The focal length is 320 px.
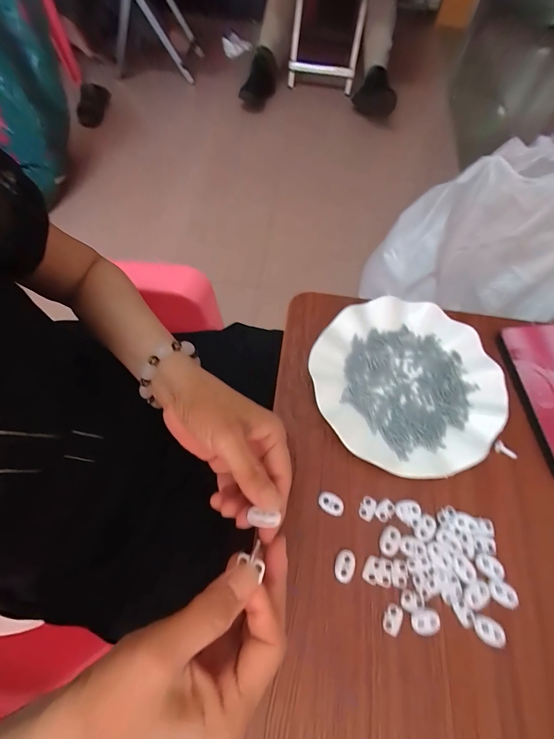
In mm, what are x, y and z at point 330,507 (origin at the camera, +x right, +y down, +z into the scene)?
(48, 125, 288)

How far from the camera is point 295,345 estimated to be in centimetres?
36.5

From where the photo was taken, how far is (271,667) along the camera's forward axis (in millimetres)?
175

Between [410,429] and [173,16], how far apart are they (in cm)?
198.3

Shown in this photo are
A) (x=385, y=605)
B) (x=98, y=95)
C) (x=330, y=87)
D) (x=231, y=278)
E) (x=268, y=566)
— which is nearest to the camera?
(x=268, y=566)

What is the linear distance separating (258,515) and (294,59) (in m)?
1.75

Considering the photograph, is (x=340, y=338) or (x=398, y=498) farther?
(x=340, y=338)

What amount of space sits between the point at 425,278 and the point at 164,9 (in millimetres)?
1686

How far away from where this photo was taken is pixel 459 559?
10.78 inches

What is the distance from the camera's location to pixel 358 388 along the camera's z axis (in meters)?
0.33

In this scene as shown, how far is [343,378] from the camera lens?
330 mm

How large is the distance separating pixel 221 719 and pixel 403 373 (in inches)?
11.75

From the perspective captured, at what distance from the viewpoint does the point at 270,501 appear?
0.22m

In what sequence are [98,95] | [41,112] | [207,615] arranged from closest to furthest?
[207,615] → [41,112] → [98,95]

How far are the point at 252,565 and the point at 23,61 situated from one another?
132.8cm

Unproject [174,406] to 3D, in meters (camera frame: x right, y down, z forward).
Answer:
(-0.078, 0.028, 0.243)

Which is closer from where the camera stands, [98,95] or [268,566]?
[268,566]

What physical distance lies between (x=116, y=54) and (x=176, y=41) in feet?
0.84

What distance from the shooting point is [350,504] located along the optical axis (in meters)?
0.29

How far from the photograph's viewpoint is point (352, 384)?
1.087 ft

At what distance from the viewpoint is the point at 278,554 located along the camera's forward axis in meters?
0.22

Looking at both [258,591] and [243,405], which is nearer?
[258,591]

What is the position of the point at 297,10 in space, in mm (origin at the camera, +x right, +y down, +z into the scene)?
(73, -1275, 1134)
